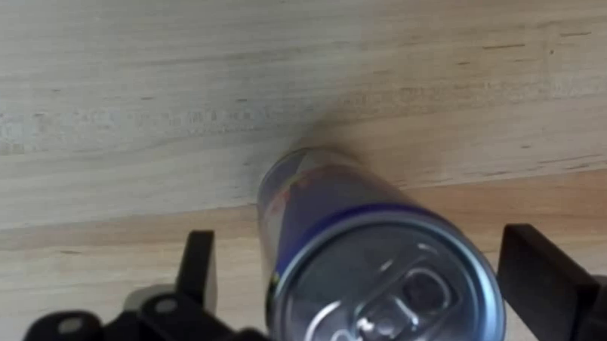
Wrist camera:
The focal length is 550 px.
- The point at (454, 325) or the point at (149, 21): which one is nearer the camera?
- the point at (454, 325)
- What's the camera's distance to the point at (191, 100), in cm?
- 24.1 cm
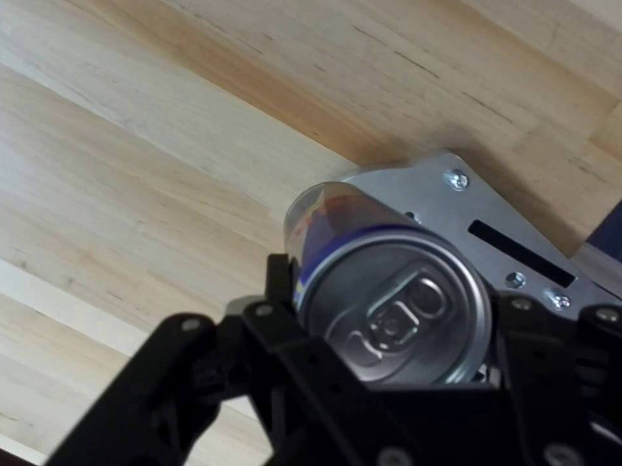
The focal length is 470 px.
- What's the camera's distance to the point at (394, 131), in cm?
- 37.3 cm
